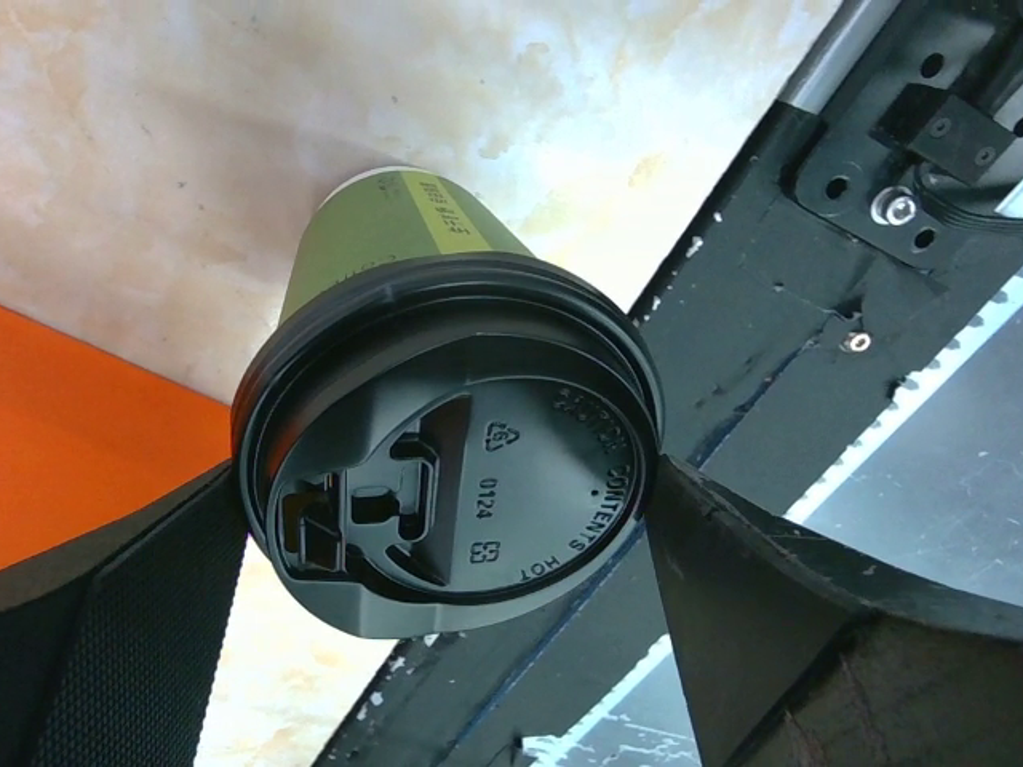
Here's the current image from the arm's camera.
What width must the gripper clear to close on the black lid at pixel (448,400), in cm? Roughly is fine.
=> 8
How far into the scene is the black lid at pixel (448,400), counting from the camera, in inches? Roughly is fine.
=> 4
